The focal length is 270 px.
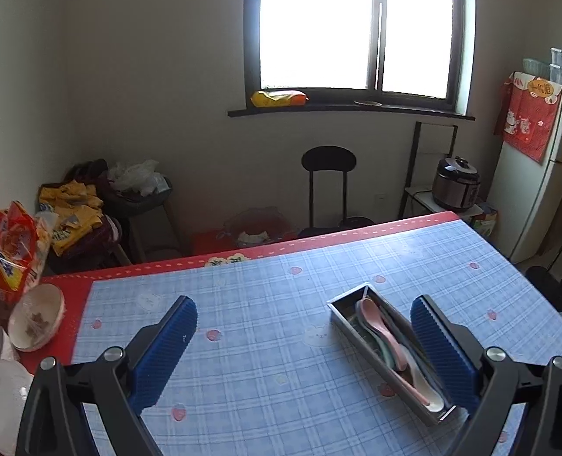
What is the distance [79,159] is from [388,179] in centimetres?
168.7

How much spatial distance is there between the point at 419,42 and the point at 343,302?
5.327ft

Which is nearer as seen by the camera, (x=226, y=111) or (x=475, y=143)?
(x=226, y=111)

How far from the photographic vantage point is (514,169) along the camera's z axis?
4.289ft

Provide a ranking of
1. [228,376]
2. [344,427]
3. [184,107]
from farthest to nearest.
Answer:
[184,107]
[228,376]
[344,427]

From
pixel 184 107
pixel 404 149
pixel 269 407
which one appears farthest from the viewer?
pixel 404 149

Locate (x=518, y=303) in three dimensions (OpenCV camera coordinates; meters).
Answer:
(0.537, 0.177, 0.417)

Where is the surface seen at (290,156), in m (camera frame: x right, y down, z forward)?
(0.043, -0.347, 1.279)

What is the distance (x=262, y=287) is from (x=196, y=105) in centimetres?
89.9

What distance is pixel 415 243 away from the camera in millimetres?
628

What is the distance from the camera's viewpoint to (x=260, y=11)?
93.8 cm

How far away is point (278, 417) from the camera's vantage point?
31.7 centimetres

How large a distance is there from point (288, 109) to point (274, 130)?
11.7 cm

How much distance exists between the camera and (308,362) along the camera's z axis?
39.3 centimetres

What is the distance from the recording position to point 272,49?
3.569 ft

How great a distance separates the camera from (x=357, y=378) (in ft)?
1.182

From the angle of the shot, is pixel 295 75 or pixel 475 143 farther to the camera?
pixel 475 143

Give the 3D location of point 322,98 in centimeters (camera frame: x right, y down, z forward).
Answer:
(20.6, -67.0, 126.8)

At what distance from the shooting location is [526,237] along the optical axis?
1.305 m

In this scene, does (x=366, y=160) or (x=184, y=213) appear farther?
(x=366, y=160)

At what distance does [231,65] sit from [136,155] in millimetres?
590

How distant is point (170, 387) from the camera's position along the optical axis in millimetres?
352

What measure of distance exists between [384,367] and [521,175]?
6.038 ft
